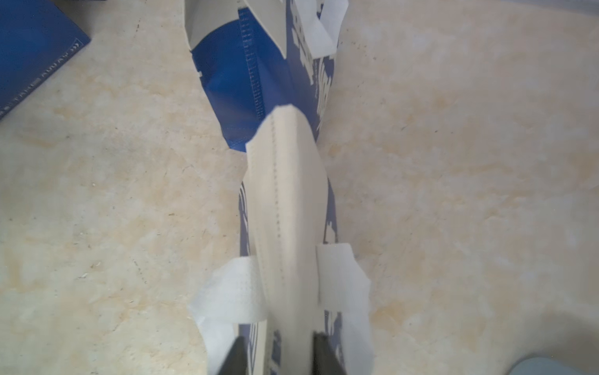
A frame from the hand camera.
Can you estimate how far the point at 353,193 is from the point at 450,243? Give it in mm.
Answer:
128
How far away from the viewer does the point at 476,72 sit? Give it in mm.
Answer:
386
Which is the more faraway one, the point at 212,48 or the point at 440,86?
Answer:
point at 440,86
